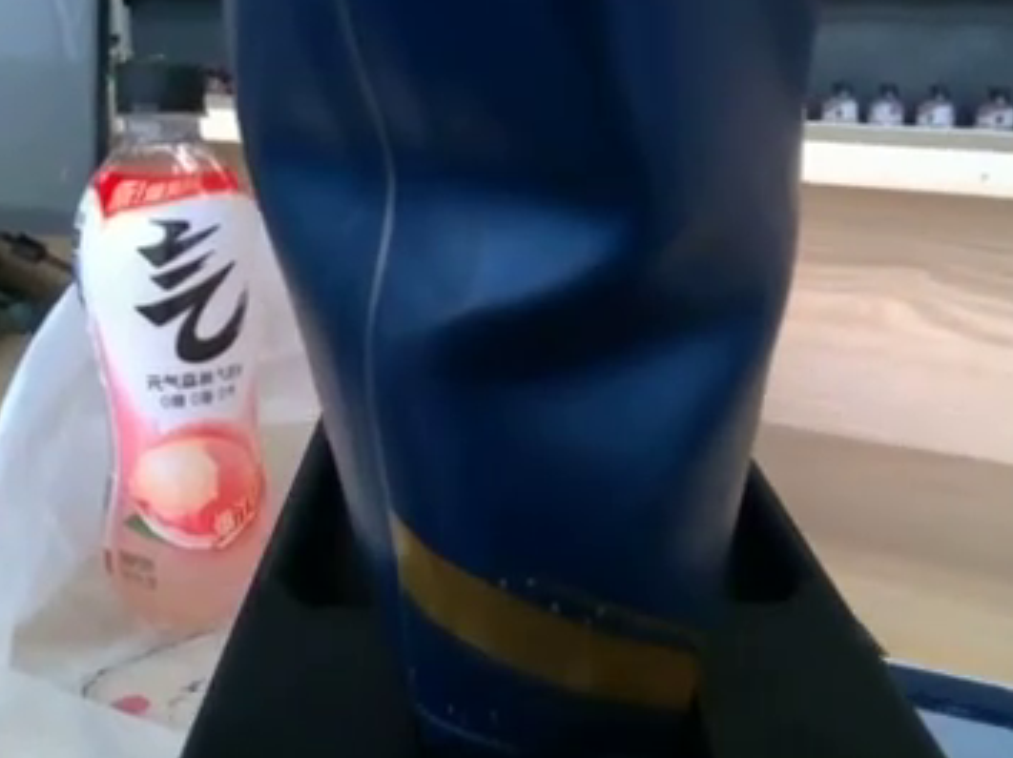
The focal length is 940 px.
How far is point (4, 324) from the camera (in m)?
0.74
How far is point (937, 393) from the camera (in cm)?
53.1
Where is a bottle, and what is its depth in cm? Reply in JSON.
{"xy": [167, 227], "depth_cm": 32.4}
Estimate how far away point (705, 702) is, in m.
0.07
